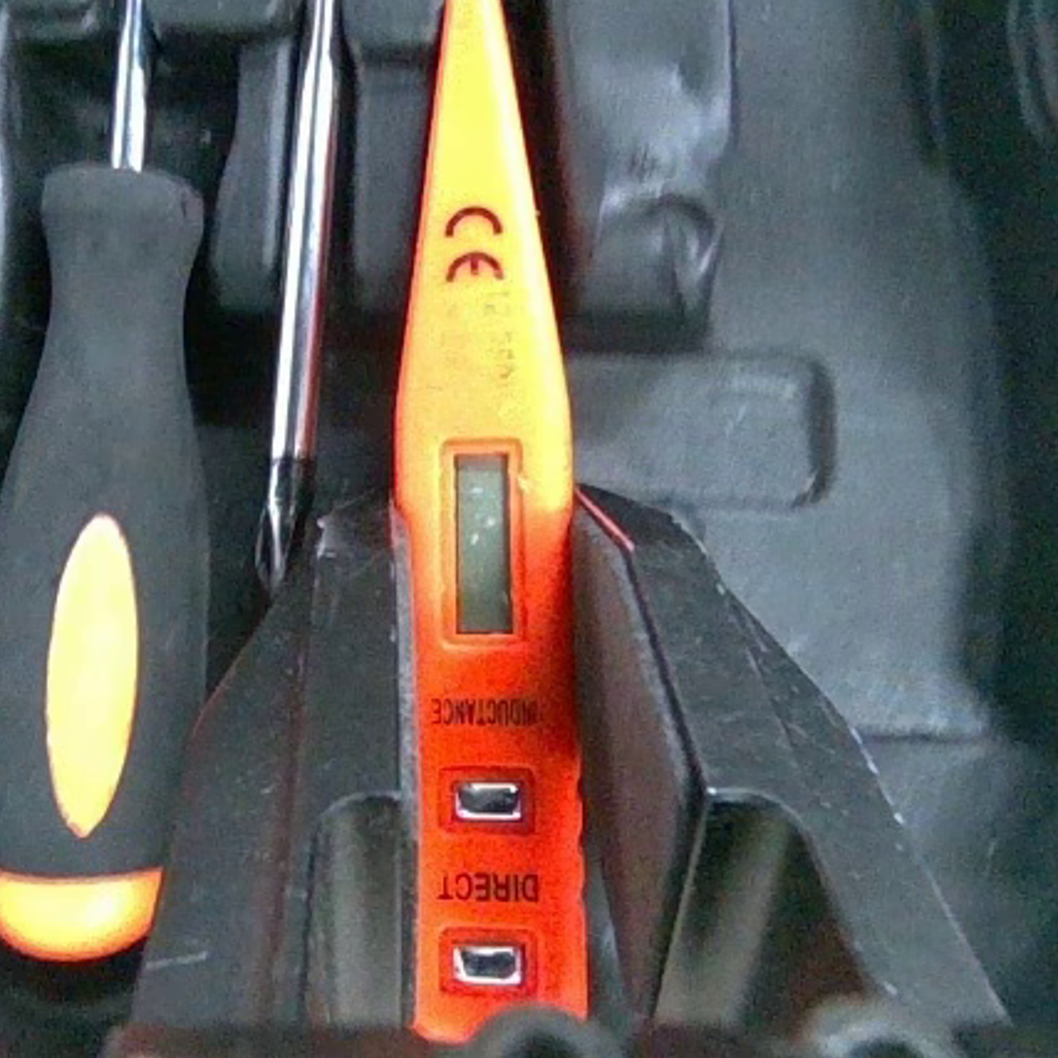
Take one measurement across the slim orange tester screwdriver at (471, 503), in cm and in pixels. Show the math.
Real span ≈ 1.6 cm
Edges: (395, 506), (571, 500)
Span in the image = √((571 - 395)² + (506 - 500)²) = 176 px
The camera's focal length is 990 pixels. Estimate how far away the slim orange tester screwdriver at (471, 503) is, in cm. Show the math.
Depth = focal length · real span / span in the image = 990 · 1.6 / 176 = 9.0 cm
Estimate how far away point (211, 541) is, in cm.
10.7
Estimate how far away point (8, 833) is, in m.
0.095
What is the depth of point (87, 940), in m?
0.094
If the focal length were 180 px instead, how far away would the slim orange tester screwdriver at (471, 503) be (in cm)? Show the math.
Depth = focal length · real span / span in the image = 180 · 1.6 / 176 = 1.6 cm
